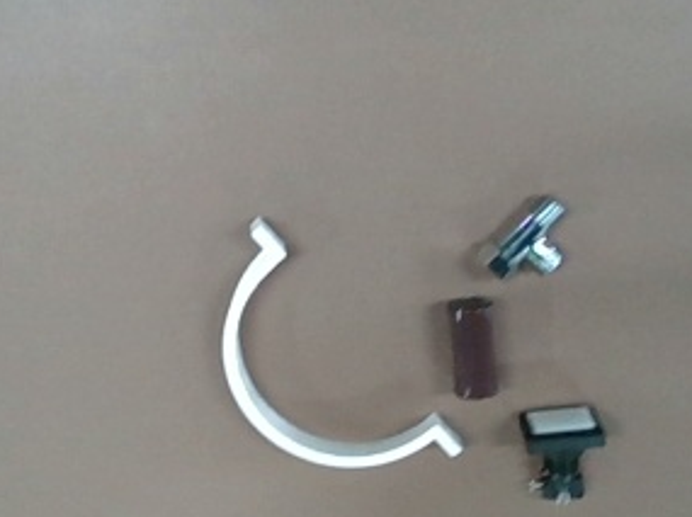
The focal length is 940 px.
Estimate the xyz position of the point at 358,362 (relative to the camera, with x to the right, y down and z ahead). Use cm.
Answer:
(0.8, 6.9, 62.5)

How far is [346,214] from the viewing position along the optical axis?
60.3 cm

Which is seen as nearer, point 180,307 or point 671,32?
point 671,32

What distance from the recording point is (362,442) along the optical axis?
25.04 inches

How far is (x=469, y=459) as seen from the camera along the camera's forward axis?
63.9 cm

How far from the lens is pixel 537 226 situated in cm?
58.7

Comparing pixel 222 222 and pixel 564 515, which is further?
pixel 564 515

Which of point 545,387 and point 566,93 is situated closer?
point 566,93

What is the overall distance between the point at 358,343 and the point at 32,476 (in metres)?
0.24

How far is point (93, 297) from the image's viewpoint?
0.62 m

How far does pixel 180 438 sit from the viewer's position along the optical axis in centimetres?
63.8

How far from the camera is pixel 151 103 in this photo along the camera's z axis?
0.59 m

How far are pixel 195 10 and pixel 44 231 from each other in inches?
6.75

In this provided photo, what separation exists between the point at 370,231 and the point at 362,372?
9.5 centimetres

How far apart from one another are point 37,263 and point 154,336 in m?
0.09

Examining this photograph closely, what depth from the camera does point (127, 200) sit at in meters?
0.60

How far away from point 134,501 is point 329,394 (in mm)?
156

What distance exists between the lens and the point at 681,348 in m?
0.62

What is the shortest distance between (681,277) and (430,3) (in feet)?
0.78

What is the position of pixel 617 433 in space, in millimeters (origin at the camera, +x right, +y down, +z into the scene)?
(184, 118, 635)

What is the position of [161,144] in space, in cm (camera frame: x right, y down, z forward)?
(-11.6, -7.2, 59.4)
